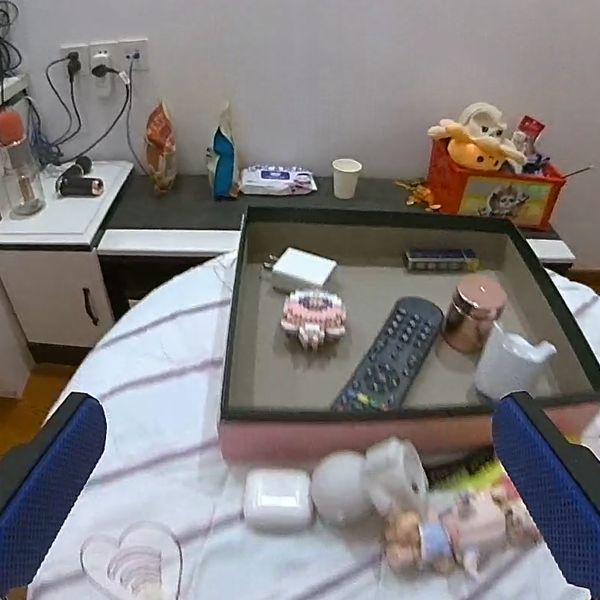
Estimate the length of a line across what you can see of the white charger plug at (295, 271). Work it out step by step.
Physical span: about 5.0 cm
Opposite edges: (274, 264), (325, 281)
Span in the image = sqrt((325 - 274)^2 + (281 - 264)^2) = 54 px
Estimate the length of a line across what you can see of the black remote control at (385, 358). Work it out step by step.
Physical span: about 4.4 cm
Opposite edges: (369, 348), (416, 377)
Span in the image = sqrt((416 - 369)^2 + (377 - 348)^2) = 55 px
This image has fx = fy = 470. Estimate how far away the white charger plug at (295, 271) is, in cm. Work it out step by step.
Distance from the camera = focal length * physical span / span in the image = 470 * 5.0 / 54 = 43.5 cm
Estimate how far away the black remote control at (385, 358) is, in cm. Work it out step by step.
Distance from the camera = focal length * physical span / span in the image = 470 * 4.4 / 55 = 37.6 cm
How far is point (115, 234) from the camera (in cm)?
104.2
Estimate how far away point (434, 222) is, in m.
0.46
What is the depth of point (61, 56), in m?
1.06
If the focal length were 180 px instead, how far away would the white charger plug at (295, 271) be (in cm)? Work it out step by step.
Distance from the camera = focal length * physical span / span in the image = 180 * 5.0 / 54 = 16.7 cm
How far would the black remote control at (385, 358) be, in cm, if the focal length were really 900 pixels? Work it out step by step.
Distance from the camera = focal length * physical span / span in the image = 900 * 4.4 / 55 = 72.0 cm
